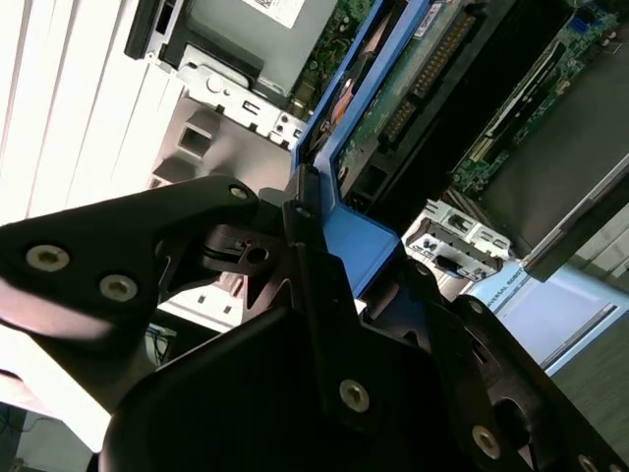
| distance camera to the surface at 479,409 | 7.7 cm |
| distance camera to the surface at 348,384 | 6.8 cm |
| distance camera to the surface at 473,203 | 43.7 cm |
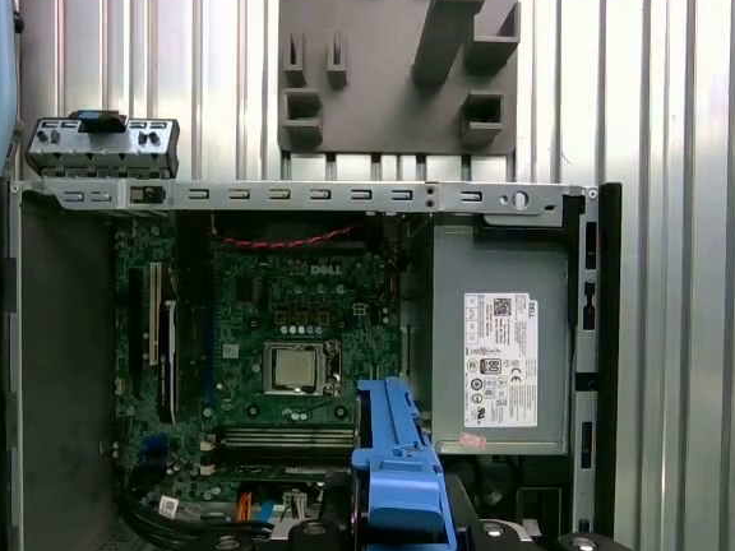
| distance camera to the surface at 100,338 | 40.4 cm |
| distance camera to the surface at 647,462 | 44.8 cm |
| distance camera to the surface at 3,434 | 27.2 cm |
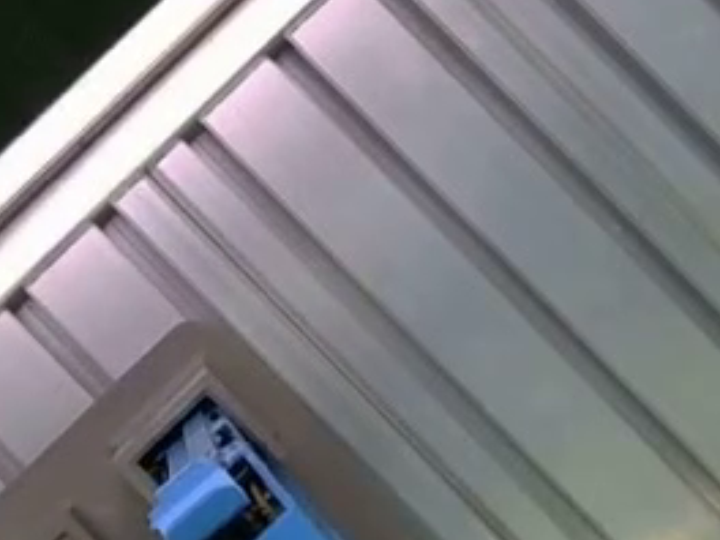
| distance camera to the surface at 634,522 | 37.3 cm |
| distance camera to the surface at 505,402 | 36.7 cm |
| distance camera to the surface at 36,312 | 34.3 cm |
